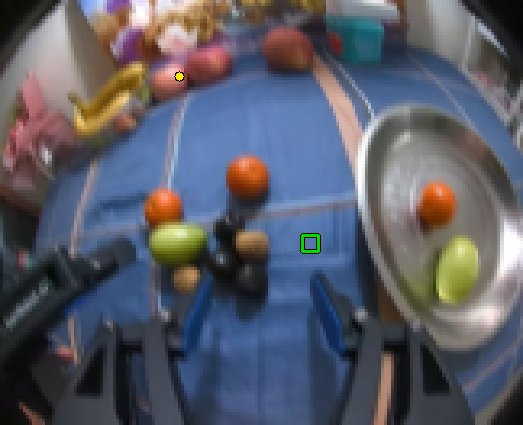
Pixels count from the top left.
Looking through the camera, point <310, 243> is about 6 inches away.
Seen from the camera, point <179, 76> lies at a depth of 10 inches.
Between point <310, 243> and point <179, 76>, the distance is 13 inches.
